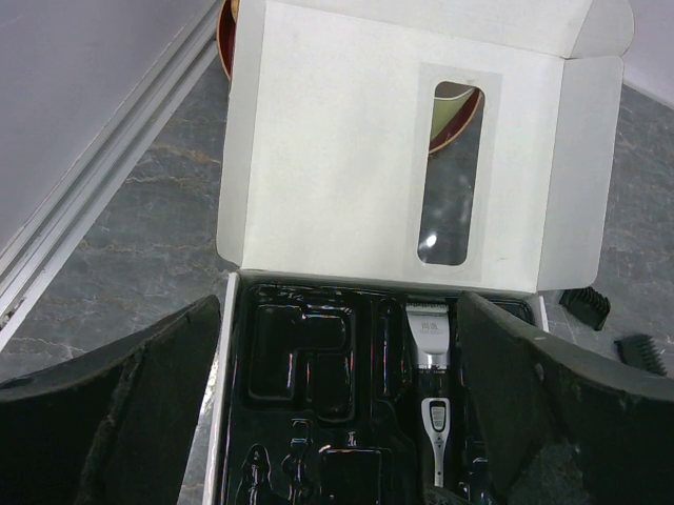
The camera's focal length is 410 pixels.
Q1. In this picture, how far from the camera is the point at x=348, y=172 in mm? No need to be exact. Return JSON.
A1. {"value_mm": 327}

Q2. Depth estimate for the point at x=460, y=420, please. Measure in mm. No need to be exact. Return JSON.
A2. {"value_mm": 336}

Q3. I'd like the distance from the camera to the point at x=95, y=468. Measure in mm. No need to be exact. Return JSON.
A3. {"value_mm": 75}

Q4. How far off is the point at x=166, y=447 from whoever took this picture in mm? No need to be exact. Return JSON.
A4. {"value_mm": 104}

